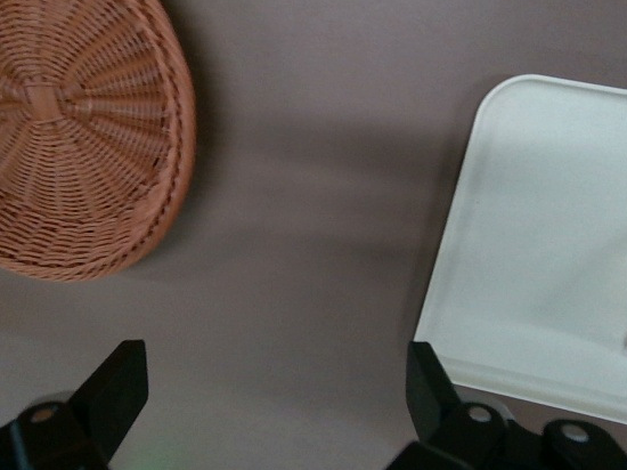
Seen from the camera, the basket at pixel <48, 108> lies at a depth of 367 mm.
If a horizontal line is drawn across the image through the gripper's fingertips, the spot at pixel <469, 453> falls below it.
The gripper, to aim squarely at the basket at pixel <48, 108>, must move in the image up.
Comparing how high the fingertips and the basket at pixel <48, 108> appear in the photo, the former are lower.
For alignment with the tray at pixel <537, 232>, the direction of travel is right.
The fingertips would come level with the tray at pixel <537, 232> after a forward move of 185 mm.
